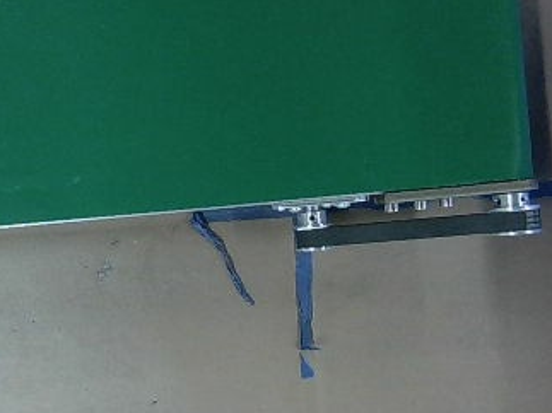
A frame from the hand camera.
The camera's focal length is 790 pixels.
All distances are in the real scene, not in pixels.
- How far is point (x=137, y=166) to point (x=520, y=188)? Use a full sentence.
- The direct distance between point (x=137, y=166) and point (x=520, y=188) works out to 19.2cm.
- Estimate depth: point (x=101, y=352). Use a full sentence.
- The z-distance from the camera to point (x=101, y=352) is 46.3cm.
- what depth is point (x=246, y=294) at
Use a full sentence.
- Point (x=246, y=294) is at a depth of 47.2cm.
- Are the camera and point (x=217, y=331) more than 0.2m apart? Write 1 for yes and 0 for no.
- 1
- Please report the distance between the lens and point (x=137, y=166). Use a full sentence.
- Point (x=137, y=166) appears at a camera distance of 39.5cm.
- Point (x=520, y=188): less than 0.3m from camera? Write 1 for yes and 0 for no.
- 0
